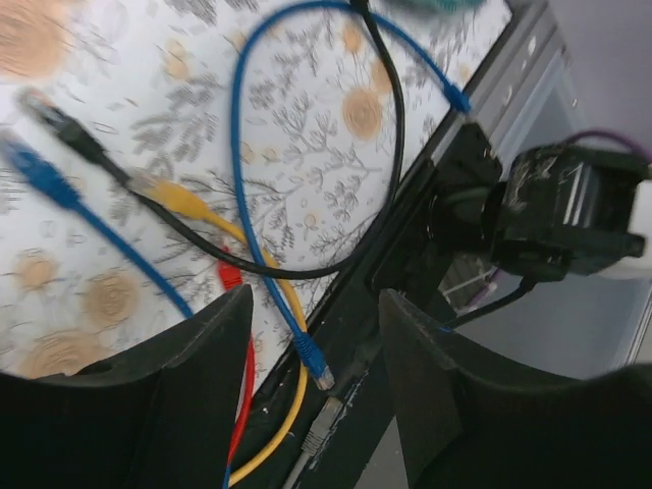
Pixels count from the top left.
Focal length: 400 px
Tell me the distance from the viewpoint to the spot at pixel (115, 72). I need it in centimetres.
21.5 cm

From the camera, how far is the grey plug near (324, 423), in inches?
11.9 in

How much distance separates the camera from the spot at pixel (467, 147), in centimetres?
37.4 cm

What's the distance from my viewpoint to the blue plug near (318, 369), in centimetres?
27.9 cm

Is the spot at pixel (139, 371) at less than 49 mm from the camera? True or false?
false

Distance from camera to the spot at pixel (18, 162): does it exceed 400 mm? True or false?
false

